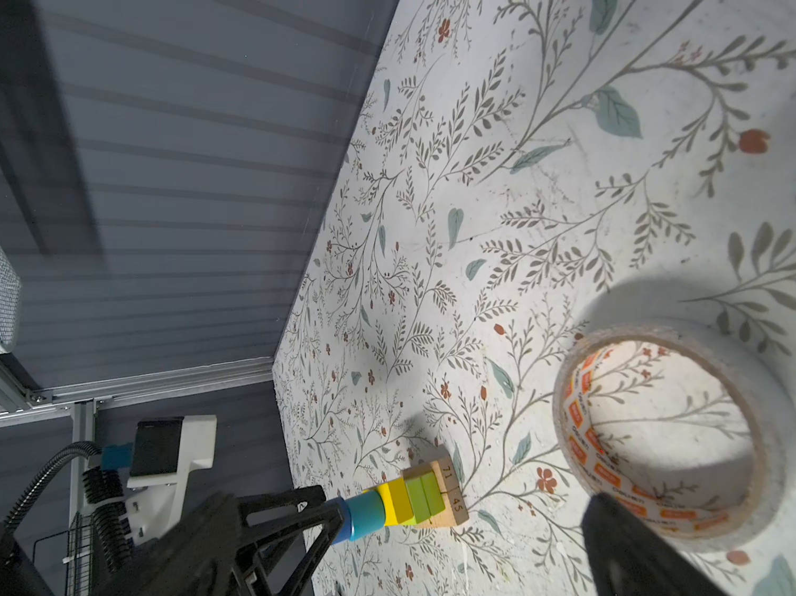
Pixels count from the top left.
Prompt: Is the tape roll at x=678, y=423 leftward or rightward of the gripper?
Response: It's right for the tape roll at x=678, y=423.

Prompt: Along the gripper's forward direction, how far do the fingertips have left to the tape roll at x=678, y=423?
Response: Around 0.063 m to go.

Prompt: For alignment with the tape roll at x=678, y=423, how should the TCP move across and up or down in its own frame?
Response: Move the gripper 0.127 m right and 0.032 m down.

